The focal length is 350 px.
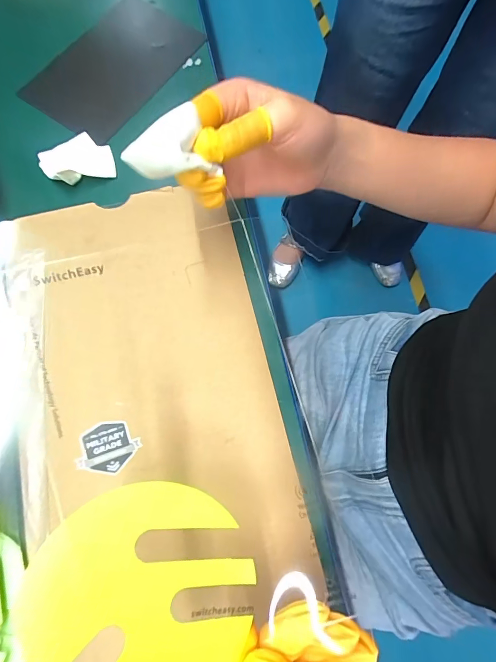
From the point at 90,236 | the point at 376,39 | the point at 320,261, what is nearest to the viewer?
the point at 90,236

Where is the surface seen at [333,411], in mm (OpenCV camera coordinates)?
(100, 94, 407)

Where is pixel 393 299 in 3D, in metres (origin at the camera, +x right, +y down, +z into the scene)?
(0.449, -0.098, 1.077)

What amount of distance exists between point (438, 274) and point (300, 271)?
406 millimetres

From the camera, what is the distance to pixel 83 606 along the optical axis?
0.138 metres

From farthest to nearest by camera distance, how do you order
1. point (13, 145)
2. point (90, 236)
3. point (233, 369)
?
point (13, 145), point (90, 236), point (233, 369)

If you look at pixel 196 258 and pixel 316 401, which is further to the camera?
pixel 316 401

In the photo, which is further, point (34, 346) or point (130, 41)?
point (130, 41)

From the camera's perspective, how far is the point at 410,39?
0.451 metres

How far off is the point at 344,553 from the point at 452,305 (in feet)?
2.895

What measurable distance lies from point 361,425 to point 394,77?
0.493 m

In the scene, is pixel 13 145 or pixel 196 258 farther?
pixel 13 145

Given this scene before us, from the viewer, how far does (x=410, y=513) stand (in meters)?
0.309

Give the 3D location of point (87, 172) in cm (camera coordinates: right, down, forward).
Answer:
(-13.9, -13.7, 30.3)

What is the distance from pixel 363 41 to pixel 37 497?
2.057 ft

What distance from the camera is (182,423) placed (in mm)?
254

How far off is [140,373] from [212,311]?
73mm

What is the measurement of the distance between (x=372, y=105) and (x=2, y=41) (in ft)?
1.920

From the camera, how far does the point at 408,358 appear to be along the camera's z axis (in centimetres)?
34.1

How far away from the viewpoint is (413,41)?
0.453 m

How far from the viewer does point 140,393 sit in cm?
26.1

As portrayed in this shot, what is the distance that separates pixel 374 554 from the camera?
36.9 cm

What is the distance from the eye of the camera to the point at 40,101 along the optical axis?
0.354 m
